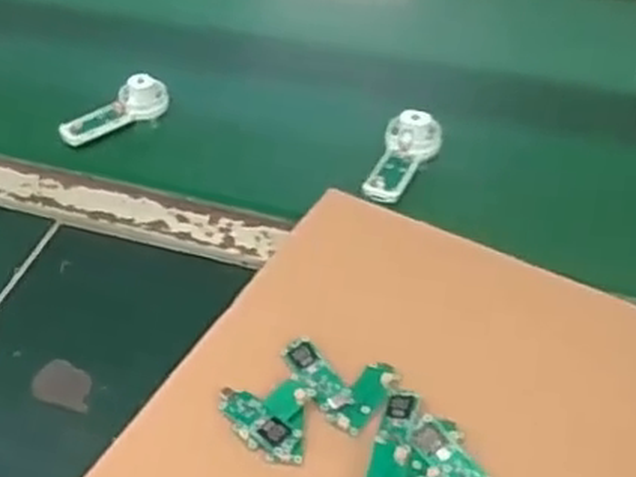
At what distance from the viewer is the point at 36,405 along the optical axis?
0.488 meters

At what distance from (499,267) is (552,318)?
49mm

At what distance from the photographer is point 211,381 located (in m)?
0.506

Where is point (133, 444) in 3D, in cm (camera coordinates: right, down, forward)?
(-10.2, 11.3, 47.3)

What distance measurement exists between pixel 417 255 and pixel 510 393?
110mm

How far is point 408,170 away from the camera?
25.53 inches

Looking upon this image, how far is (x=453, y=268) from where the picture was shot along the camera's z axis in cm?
55.9

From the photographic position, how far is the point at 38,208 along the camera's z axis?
609 mm

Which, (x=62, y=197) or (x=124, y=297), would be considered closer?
(x=124, y=297)

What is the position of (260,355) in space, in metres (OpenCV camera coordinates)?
(-0.035, 0.070, 0.521)

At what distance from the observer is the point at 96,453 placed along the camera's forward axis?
47.2cm

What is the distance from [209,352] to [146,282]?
0.248ft

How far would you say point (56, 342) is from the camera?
0.527 meters

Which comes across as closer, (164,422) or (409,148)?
(164,422)

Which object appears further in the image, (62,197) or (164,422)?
(62,197)

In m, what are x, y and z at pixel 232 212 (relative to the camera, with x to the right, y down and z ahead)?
(-0.062, -0.018, 0.618)

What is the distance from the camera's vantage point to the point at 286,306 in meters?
0.550

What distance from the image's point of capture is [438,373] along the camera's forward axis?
517 mm

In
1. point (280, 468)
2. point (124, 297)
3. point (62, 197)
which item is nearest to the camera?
point (280, 468)

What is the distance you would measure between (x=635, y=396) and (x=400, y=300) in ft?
0.457

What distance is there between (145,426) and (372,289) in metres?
0.167

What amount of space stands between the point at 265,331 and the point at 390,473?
120 mm

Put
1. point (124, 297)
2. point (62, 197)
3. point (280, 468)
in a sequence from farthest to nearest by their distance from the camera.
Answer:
1. point (62, 197)
2. point (124, 297)
3. point (280, 468)
